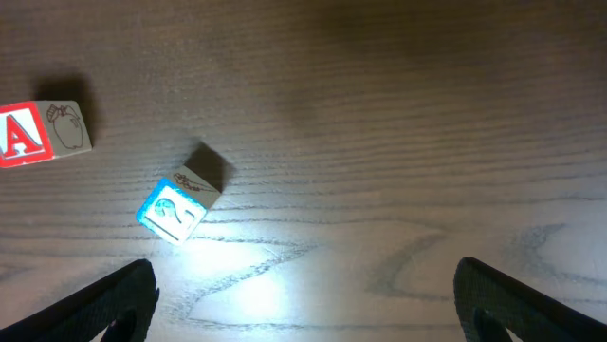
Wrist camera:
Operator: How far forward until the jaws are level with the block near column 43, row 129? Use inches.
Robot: Estimated 2.9 inches.
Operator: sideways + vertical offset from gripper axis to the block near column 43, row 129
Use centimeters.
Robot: Move the gripper 12.9 centimeters left and 2.6 centimeters up.
